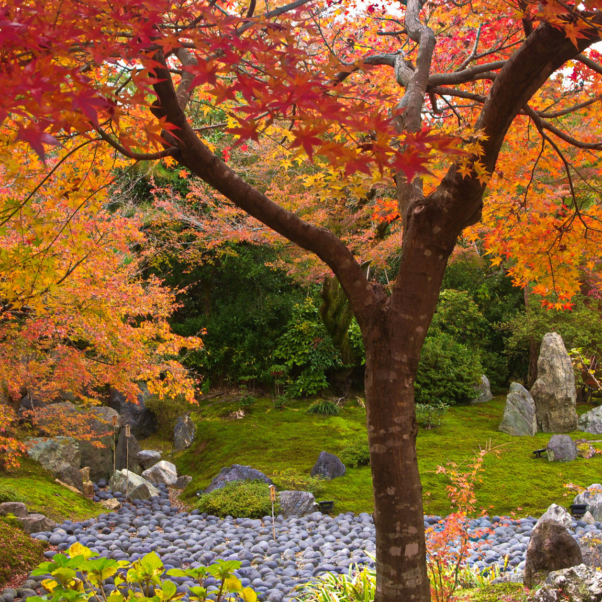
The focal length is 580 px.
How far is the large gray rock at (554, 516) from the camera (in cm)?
520.7
